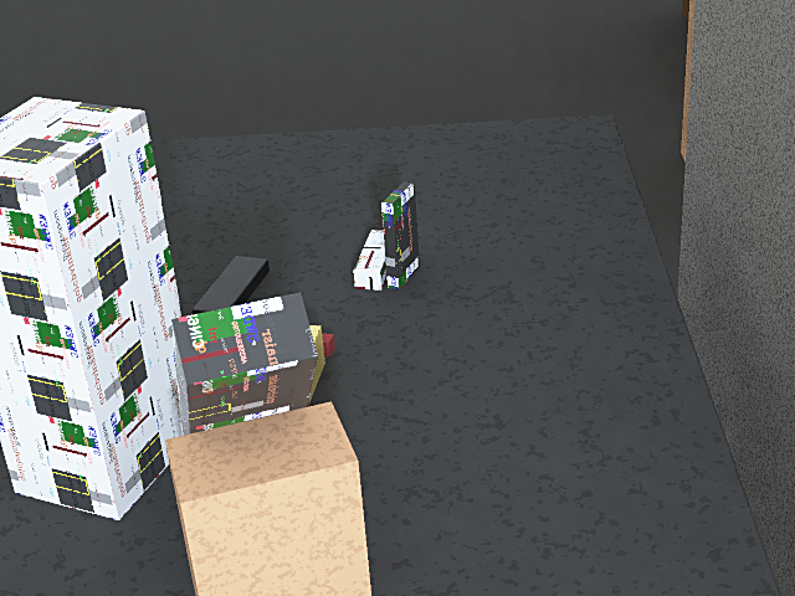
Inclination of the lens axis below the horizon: 32 degrees
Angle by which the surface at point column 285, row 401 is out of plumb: 38 degrees
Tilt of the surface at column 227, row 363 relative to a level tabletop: 38 degrees
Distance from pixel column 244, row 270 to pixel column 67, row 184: 363 millimeters
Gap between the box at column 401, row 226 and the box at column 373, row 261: 5 millimeters
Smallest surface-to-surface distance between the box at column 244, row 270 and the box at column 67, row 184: 122 millimeters
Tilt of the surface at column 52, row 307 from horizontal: 90 degrees
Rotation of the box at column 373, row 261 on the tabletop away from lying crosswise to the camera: 79 degrees
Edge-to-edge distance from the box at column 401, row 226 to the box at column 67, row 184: 225 millimeters
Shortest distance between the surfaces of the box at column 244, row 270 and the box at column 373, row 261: 81 millimeters
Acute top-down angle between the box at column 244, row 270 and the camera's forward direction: 20 degrees
